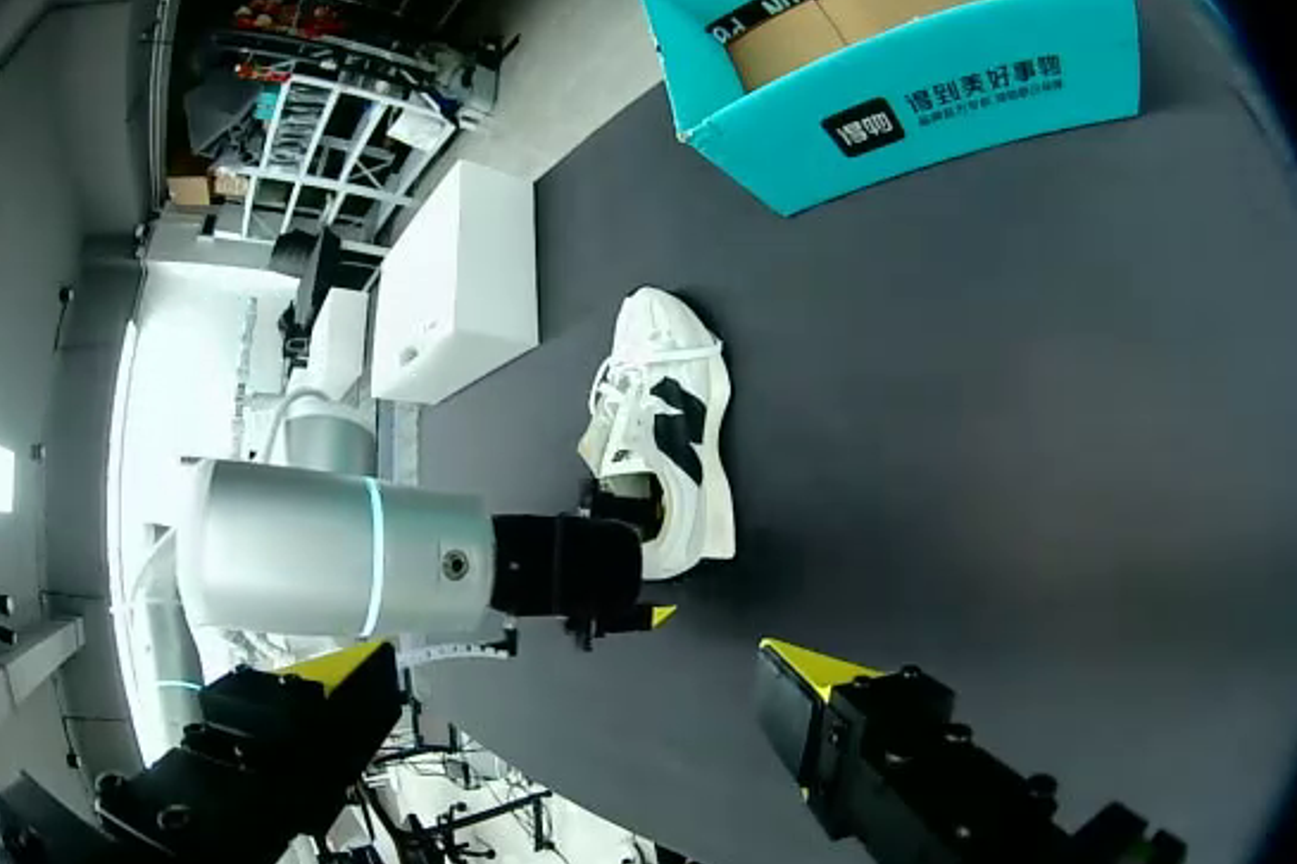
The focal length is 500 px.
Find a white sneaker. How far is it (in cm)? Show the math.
Location: (662, 391)
Edge pixels: (583, 436), (719, 432)
Apparent span = sqrt((719 - 583)^2 + (436 - 432)^2) = 136 px
Real span: about 12.7 cm
Distance from the camera = focal length * real span / apparent span = 500 * 12.7 / 136 = 46.7 cm
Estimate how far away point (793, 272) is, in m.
0.403
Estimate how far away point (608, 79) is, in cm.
182.3
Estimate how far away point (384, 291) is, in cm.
90.1
